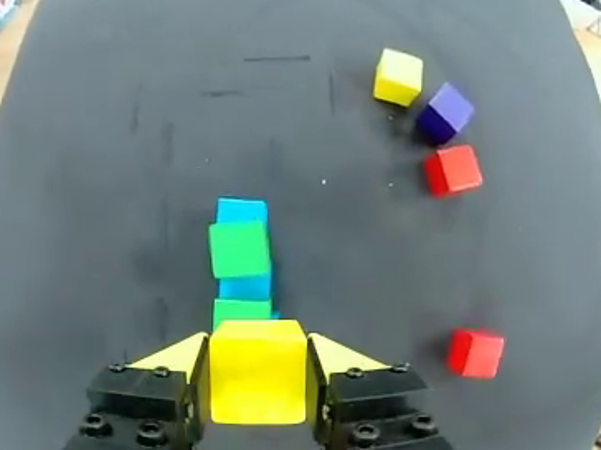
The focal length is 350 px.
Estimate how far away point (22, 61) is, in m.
0.30
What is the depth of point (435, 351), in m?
0.22
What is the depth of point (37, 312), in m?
0.25
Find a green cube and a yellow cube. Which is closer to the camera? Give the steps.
Green cube: pixel (238, 244), depth ≈ 19.0 cm
Yellow cube: pixel (400, 71), depth ≈ 22.9 cm
Depths: 19.0 < 22.9
Closer to the camera: green cube
